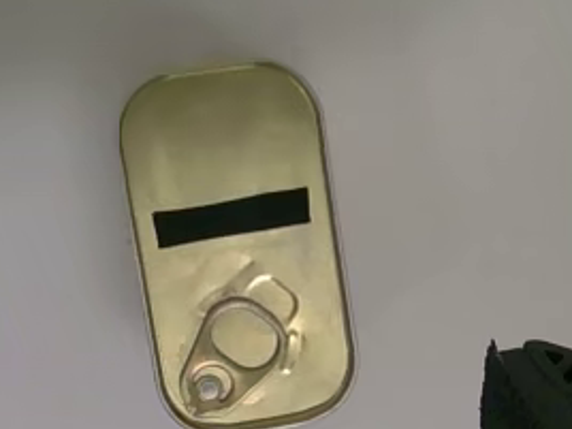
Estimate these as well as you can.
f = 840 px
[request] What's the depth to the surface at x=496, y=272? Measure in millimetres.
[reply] 287 mm or so.
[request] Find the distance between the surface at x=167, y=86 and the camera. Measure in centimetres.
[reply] Looks like 22.9 cm.
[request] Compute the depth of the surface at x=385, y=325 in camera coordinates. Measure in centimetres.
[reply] Close to 28.1 cm.
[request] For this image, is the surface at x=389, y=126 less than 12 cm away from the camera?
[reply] No.
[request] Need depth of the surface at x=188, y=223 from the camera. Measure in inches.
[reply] Close to 9.1 in.
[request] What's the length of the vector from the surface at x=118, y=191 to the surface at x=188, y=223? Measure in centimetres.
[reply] Just about 5.2 cm.
